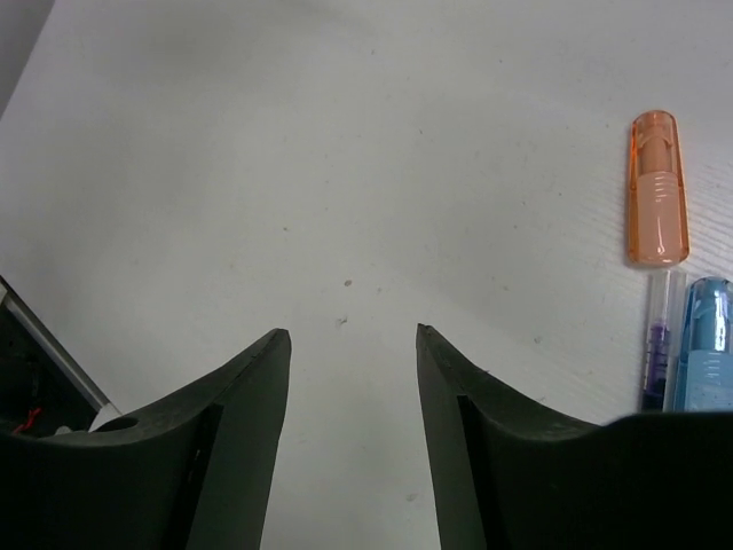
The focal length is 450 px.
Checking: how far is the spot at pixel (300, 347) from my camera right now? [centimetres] 32.6 centimetres or so.
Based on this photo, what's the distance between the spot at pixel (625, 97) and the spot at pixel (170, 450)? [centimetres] That's roughly 29.3 centimetres.
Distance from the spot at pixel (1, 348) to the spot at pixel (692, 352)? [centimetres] About 58.7 centimetres.
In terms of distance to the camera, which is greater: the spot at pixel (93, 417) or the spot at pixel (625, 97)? The spot at pixel (93, 417) is the farther one.
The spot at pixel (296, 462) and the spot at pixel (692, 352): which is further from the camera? My answer is the spot at pixel (296, 462).
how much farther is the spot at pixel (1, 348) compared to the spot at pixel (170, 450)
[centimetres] Something like 39.8 centimetres.
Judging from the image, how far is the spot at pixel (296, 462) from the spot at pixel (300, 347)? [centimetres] The distance is about 7.9 centimetres.
